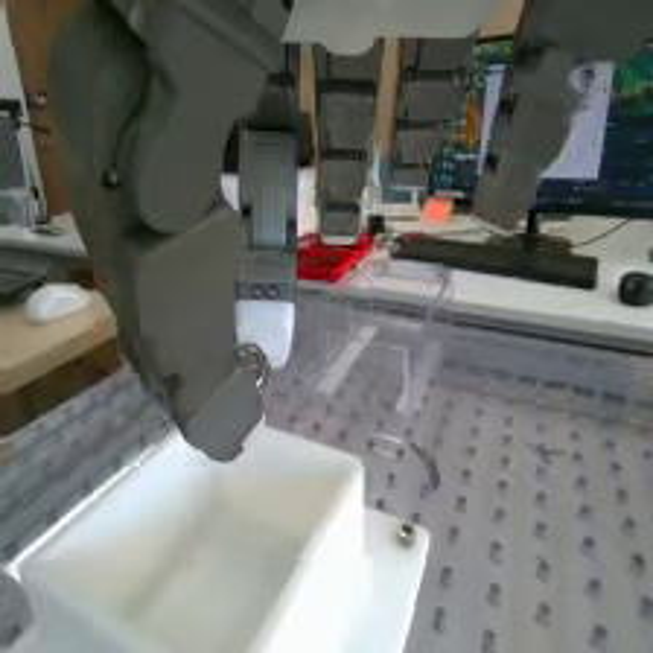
Give me the direct distance from point (377, 188) to point (45, 427). Answer in metres. Format: JSON -> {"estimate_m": 1.159}
Which of point (45, 427) or point (362, 601) is the shorter distance from the camera? Format: JSON -> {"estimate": "point (362, 601)"}
How much distance lies between point (397, 214) and point (362, 601), point to point? Answer in metres. Format: JSON -> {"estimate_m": 1.332}
Depth check: which is nearer the camera, point (85, 616) or point (62, 505)? Format: JSON -> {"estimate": "point (85, 616)"}
From the camera, how far is point (397, 214)? Answer in metres. Format: JSON -> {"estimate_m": 1.451}
What's the depth to point (310, 188)? Answer in metres. Format: JSON -> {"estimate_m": 1.413}
Q: distance between point (62, 505) and point (310, 188)? Answer in metres. Format: JSON -> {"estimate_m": 1.231}
